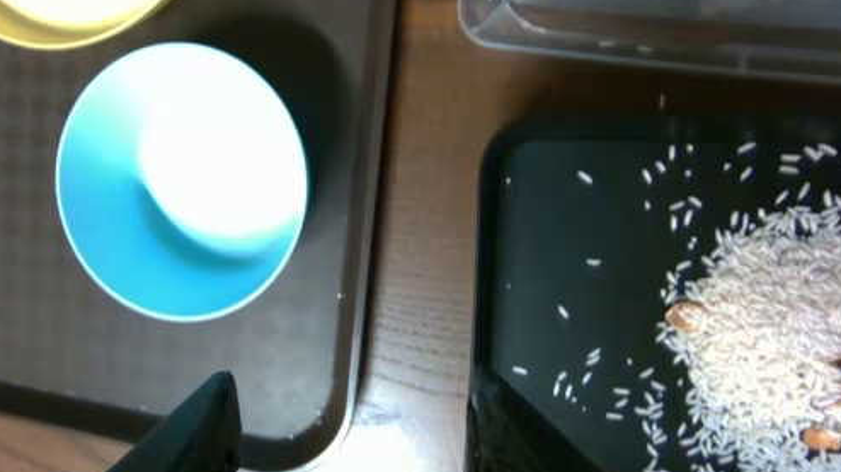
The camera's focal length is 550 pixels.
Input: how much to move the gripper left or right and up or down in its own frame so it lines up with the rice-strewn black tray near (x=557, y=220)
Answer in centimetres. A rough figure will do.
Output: It's 10 centimetres right and 3 centimetres down in the gripper's frame.
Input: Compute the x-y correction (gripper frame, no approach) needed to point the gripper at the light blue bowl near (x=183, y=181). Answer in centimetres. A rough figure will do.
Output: To line the gripper up with the light blue bowl near (x=183, y=181) in its own frame, it should move 8 centimetres left and 3 centimetres down.
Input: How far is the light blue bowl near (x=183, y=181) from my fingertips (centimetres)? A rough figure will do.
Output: About 22 centimetres.
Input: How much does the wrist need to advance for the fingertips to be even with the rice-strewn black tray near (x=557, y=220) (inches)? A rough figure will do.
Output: 6 inches in the pointing direction.
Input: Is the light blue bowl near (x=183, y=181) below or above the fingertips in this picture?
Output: The light blue bowl near (x=183, y=181) appears above the fingertips in the picture.
